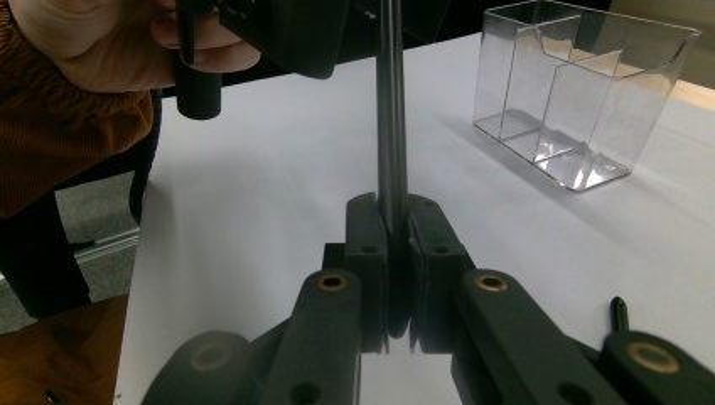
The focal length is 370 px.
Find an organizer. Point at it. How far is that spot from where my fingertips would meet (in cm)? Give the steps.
Where the fingertips would meet: pixel (385, 222), depth ≈ 11.2 cm
Organizer: pixel (577, 95), depth ≈ 23.3 cm
Forward = object depth − fingertip depth = 23.3 − 11.2 = 12.1 cm
Right of the fingertips ≈ 13.3 cm
Down from the fingertips ≈ -7.5 cm
Total distance = √(forward² + right² + down²) = √(12.1² + 13.3² + (-7.5)²) = 19.5 cm
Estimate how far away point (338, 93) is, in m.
0.442
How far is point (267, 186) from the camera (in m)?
0.305
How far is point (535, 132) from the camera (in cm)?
27.8
